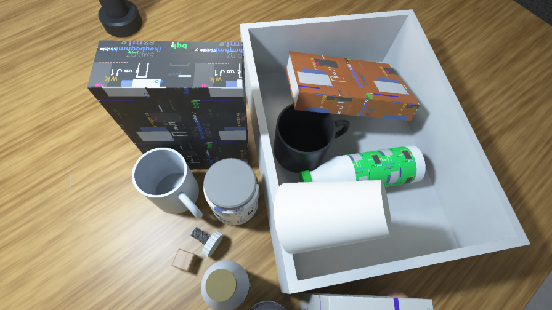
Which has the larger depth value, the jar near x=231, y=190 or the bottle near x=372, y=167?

bottle

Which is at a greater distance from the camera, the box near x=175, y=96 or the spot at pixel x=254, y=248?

spot at pixel x=254, y=248

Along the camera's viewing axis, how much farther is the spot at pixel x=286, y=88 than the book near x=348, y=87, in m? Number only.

0.116

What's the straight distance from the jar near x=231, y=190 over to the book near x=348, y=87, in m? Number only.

0.238

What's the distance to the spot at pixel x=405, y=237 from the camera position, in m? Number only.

0.476

